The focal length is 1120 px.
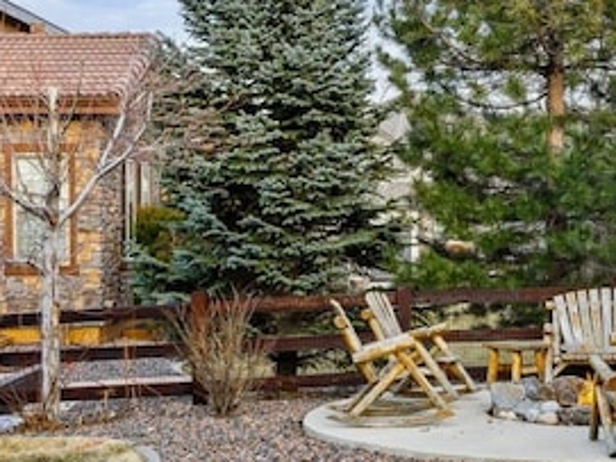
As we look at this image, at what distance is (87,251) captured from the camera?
14.1 m

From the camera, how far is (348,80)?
12325 millimetres

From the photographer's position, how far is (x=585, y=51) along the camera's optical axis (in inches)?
457

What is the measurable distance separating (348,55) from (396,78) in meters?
1.06

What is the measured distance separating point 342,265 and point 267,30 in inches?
107

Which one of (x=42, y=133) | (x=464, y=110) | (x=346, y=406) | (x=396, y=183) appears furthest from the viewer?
(x=396, y=183)

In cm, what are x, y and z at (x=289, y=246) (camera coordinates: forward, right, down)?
(1200, -18, 17)

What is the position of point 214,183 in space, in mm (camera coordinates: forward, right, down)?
(12334, -988, -514)

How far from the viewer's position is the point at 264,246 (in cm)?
1207

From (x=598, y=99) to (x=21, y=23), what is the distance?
43.3 ft

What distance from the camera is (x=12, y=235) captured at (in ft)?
46.2

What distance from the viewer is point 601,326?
852 centimetres

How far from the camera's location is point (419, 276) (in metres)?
10.9

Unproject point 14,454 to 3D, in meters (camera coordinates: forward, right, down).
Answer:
(7.25, -1.81, 1.39)

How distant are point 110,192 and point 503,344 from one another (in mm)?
6906

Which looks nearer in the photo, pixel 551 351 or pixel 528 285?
pixel 551 351

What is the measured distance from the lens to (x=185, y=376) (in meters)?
10.6

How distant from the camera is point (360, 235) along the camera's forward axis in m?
12.0

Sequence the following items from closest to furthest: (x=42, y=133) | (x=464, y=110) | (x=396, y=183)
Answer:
(x=42, y=133) → (x=464, y=110) → (x=396, y=183)

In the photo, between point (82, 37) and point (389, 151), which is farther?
point (82, 37)

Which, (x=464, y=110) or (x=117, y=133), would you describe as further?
(x=464, y=110)

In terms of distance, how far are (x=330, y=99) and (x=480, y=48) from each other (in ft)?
5.81

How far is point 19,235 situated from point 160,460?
7812mm
